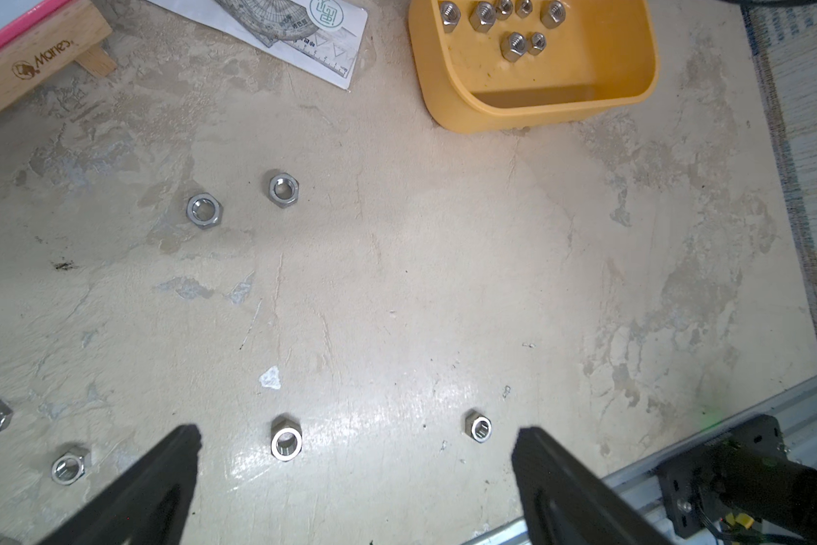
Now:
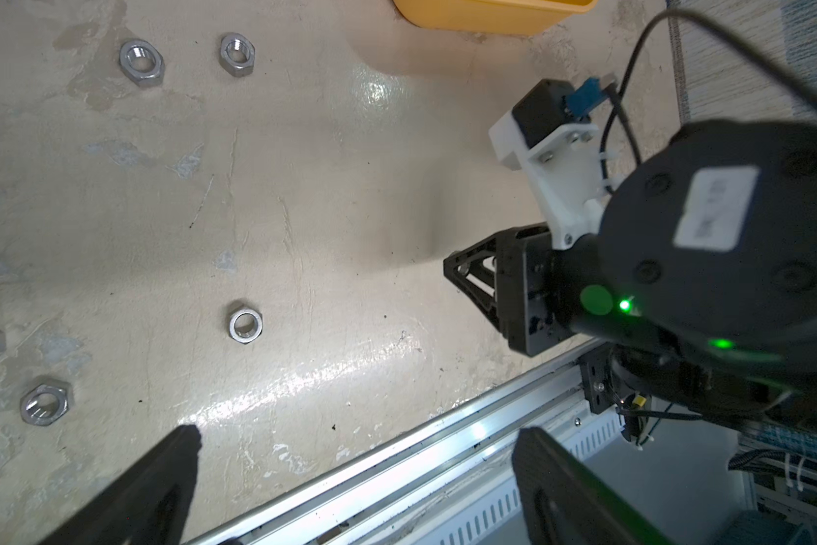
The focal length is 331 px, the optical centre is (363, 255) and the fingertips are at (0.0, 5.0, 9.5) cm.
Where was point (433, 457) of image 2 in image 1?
out of view
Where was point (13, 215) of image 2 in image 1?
[102, 349]
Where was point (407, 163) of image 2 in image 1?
[445, 266]
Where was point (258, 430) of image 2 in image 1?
out of view
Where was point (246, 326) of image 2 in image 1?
[287, 441]
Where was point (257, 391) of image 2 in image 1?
[297, 505]
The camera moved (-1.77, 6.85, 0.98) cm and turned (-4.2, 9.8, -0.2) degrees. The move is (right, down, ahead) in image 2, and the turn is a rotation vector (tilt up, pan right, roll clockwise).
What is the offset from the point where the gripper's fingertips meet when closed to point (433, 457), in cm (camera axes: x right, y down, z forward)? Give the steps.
Same point in image 1: out of view, so can't triangulate
Depth ≈ 31.6 cm
Right of the camera ≈ 6.7 cm
Down from the camera ≈ 18.1 cm
Offset = (right, down, depth) - fingertips = (6.7, 18.1, 31.6) - (0.0, 5.0, 9.5) = (6.7, 13.1, 22.1) cm
Between the fingers? no
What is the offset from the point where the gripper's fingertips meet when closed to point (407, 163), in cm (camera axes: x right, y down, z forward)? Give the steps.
Same point in image 1: (445, 266)
Lens distortion: small, but non-square pixels can throw off triangulation
Depth ≈ 31.2 cm
Right of the camera ≈ 4.2 cm
Down from the camera ≈ -8.1 cm
Offset = (right, down, depth) - fingertips = (4.2, -8.1, 31.2) - (0.0, 5.0, 9.5) = (4.2, -13.1, 21.7) cm
Between the fingers? no
